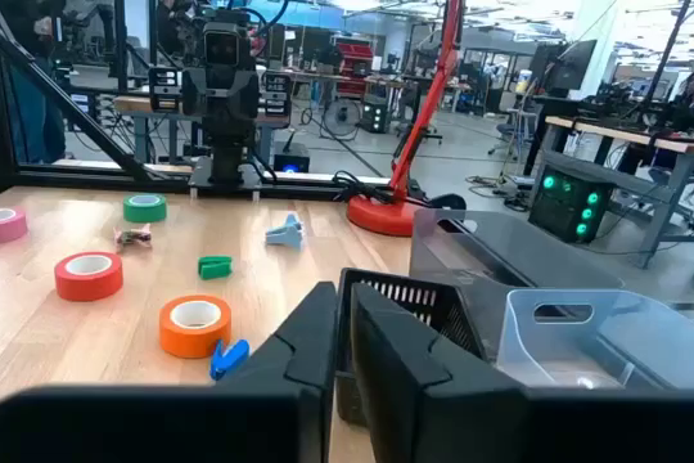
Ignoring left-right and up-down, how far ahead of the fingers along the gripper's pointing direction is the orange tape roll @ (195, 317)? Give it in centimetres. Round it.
23 centimetres.
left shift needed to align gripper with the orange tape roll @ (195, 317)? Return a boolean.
True
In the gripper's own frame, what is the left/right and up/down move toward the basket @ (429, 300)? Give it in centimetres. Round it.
The alignment correction needed for the basket @ (429, 300) in the gripper's own frame is 11 centimetres to the right and 15 centimetres down.
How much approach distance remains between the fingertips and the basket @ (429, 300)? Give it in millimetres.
254 millimetres or so.
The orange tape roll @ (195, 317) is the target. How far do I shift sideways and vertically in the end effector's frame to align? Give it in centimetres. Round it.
It's 11 centimetres to the left and 15 centimetres down.
